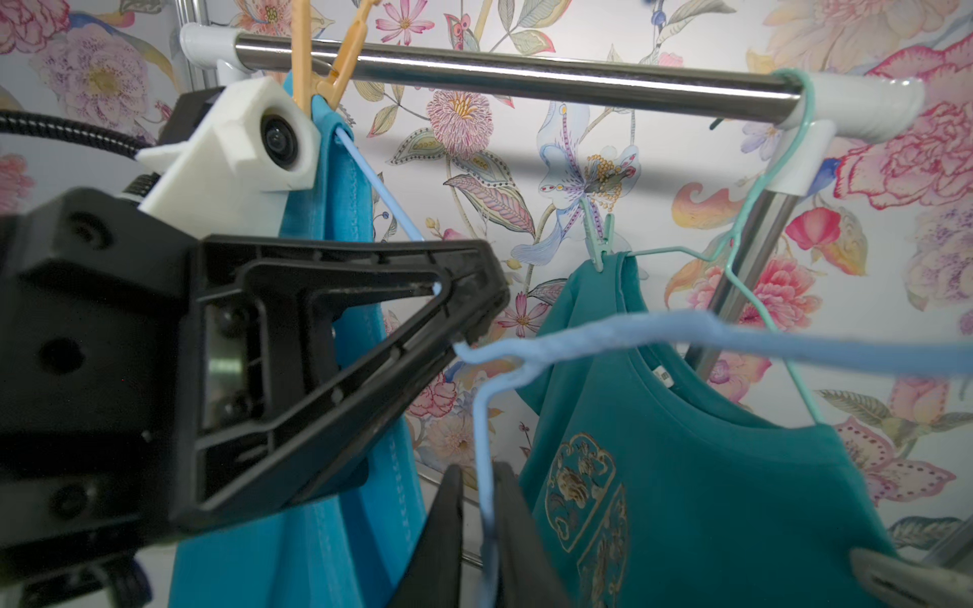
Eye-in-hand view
Operator: gripper to the teal t-shirt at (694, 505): go left or go right?
Robot: right
Operator: Quick one: in the hand's frame, is the teal t-shirt up or down from the tool line, and how far in cm?
Robot: 11.0 down
Operator: Does the TCP fall short of the teal t-shirt after 9.3 cm along its heading? Answer yes or no.
Robot: No.
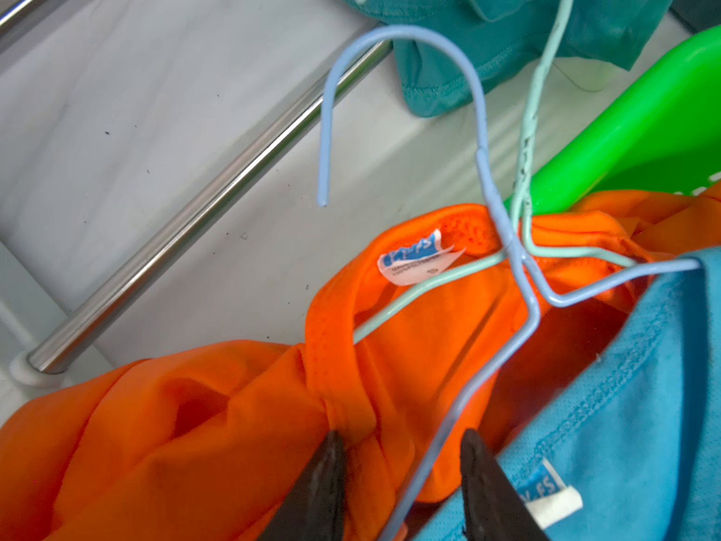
Operator: gripper to the orange t-shirt at (144, 449): go left or go right?
Robot: left
Operator: Quick one: in the hand's frame, is the green basket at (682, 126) up or down from the tool line, and how far in cm?
Robot: 7.9 up
Operator: Does the TCP fall short of the green basket after 20 cm along its heading? Answer yes or no.
Robot: No.
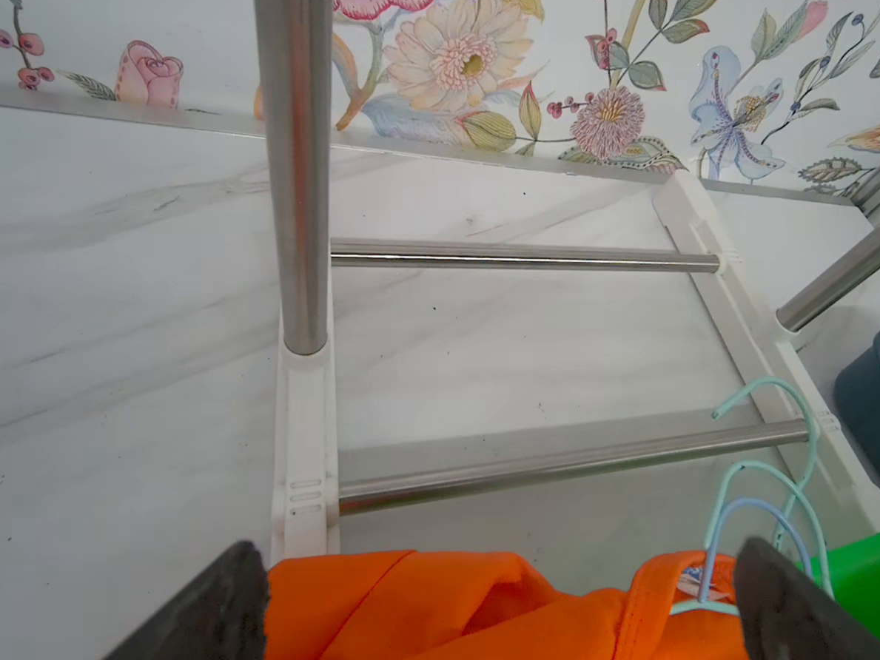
Operator: gripper to the orange garment at (417, 645): go left or go right?
Robot: left
Operator: Quick one: in the hand's frame, is the orange garment at (417, 645) up or down from the tool line, and how far in cm?
Robot: 8.8 down
Operator: Does the TCP fall short of the orange garment at (417, 645) after 6 cm along its heading? Answer yes or no.
Robot: No.
